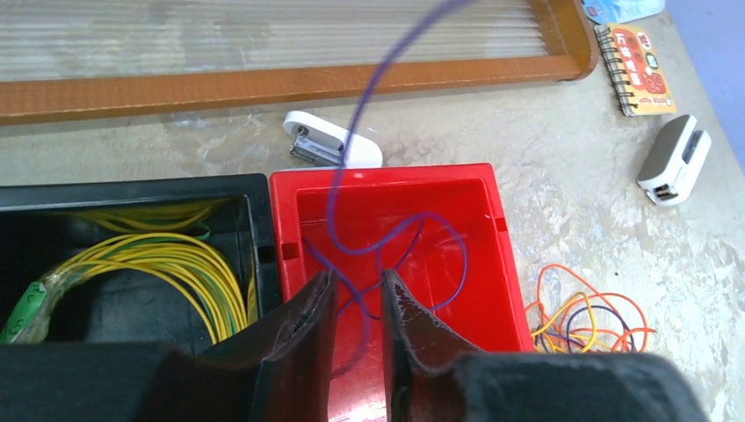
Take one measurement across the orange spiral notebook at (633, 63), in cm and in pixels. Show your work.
Actual size ≈ 10.5 cm
Edge pixels: (620, 25), (651, 115)
Size in the image = √((651 - 620)² + (115 - 25)²) = 95 px
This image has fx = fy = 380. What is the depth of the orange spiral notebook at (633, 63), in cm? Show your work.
Depth = focal length × actual size / size in the image = 380 × 10.5 / 95 = 42.0 cm
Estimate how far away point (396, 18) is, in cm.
30.7
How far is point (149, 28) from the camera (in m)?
0.234
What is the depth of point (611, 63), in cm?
39.0
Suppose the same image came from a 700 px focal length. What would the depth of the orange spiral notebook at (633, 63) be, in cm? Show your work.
Depth = focal length × actual size / size in the image = 700 × 10.5 / 95 = 77.4 cm
